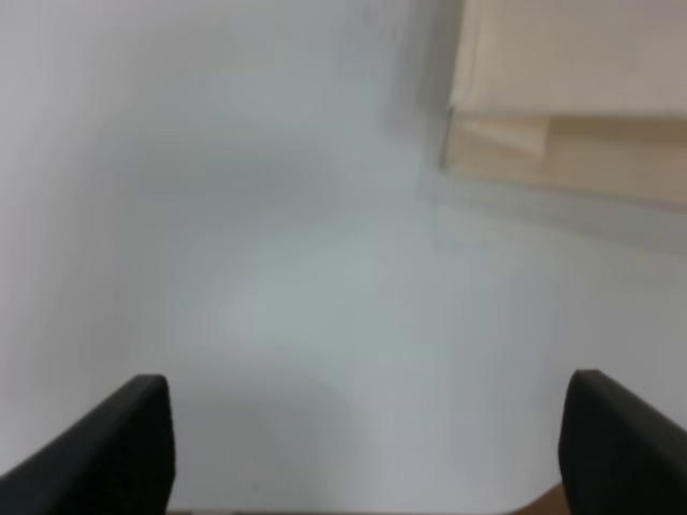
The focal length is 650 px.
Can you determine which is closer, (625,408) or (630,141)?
(625,408)

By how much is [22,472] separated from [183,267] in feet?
0.852

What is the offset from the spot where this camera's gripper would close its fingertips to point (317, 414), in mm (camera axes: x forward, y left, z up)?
(189, 19, -43)

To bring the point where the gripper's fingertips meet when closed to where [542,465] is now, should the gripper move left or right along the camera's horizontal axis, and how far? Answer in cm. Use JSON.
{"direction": "right", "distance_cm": 8.6}

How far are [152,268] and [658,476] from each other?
293mm

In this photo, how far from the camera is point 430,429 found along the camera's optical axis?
310mm

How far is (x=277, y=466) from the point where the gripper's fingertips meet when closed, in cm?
19.5

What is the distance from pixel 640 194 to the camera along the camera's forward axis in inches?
13.85

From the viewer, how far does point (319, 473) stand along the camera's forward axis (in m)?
0.303

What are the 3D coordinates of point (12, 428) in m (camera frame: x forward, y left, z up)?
(0.313, 0.160, -0.080)

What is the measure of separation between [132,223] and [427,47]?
0.201 m

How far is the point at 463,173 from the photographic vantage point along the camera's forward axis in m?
0.361

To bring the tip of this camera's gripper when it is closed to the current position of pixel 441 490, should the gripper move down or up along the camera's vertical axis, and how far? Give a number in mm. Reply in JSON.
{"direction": "down", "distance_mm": 75}

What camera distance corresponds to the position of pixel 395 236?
1.142 feet

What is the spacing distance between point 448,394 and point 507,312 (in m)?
0.052

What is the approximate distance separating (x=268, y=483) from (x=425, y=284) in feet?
0.406

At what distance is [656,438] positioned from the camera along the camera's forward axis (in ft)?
0.312

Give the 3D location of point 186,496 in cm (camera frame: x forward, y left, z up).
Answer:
(30.0, 7.5, -10.7)

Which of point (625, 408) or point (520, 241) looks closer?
point (625, 408)

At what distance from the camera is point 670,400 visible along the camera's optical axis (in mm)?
314

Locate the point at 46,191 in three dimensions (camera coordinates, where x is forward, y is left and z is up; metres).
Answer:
(0.361, 0.166, 0.039)

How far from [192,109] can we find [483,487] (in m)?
0.257

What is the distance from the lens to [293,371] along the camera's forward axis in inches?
12.63

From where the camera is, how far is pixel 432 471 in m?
0.302

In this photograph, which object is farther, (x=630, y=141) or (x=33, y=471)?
(x=630, y=141)
